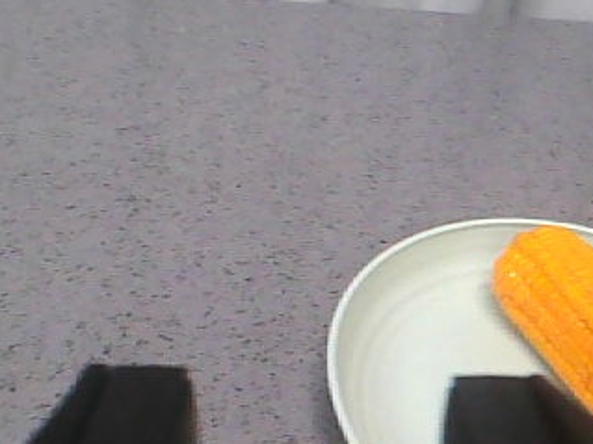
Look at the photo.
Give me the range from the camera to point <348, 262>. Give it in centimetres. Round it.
about 43 centimetres
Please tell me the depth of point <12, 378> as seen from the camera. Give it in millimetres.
about 354 millimetres
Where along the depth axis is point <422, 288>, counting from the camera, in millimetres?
about 400 millimetres
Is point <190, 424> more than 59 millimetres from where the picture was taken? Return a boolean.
true
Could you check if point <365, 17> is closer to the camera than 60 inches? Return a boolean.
true
